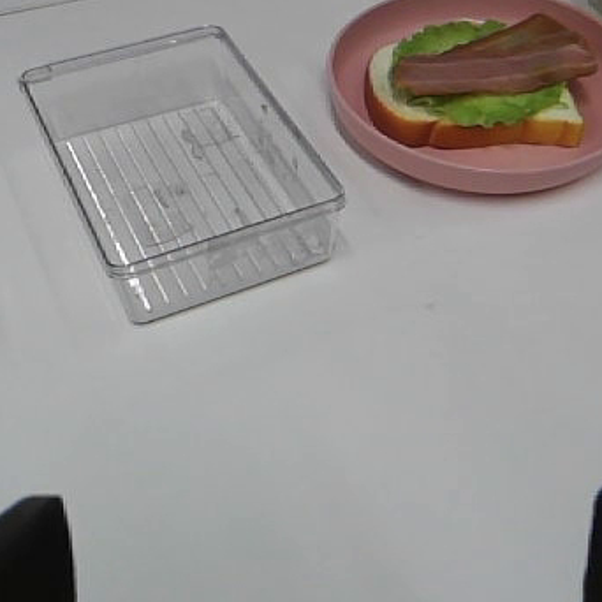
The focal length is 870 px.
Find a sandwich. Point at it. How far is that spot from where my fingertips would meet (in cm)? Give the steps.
Where the fingertips would meet: pixel (327, 552), depth: about 12.1 cm
Sandwich: pixel (465, 81), depth: about 55.7 cm
Ahead = object depth - fingertip depth = 55.7 - 12.1 = 43.6 cm
Right of the fingertips: about 8.8 cm
Down from the fingertips: about -18.7 cm
Distance = sqrt(ahead^2 + right^2 + down^2) = sqrt(43.6^2 + 8.8^2 + (-18.7)^2) = 48.3 cm
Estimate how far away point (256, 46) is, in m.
0.65
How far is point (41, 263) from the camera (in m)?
0.50
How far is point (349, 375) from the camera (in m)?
0.45
